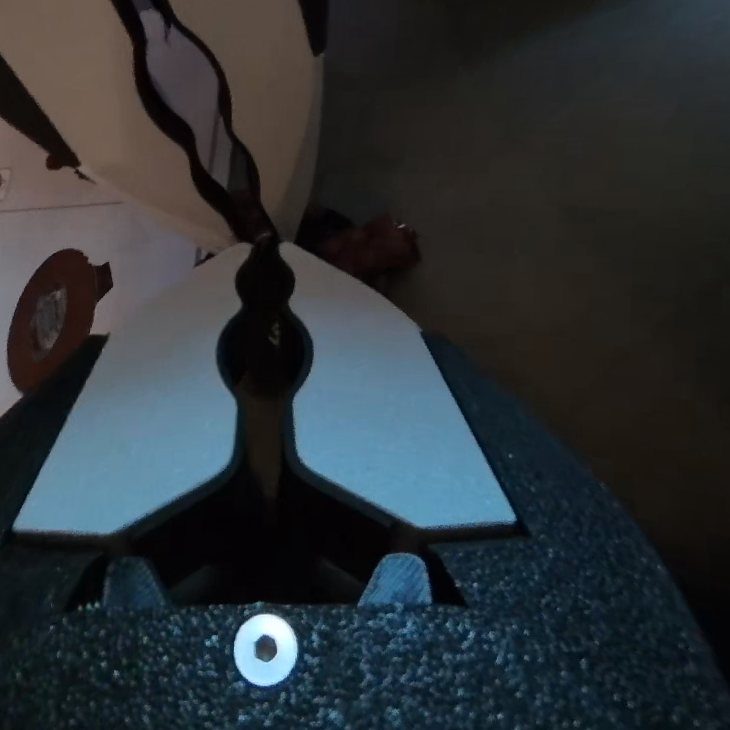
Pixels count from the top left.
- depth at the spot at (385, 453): 7.8 cm
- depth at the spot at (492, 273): 16.2 cm
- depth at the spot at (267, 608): 5.7 cm
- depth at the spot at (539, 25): 17.3 cm
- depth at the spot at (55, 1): 8.5 cm
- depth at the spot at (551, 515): 7.4 cm
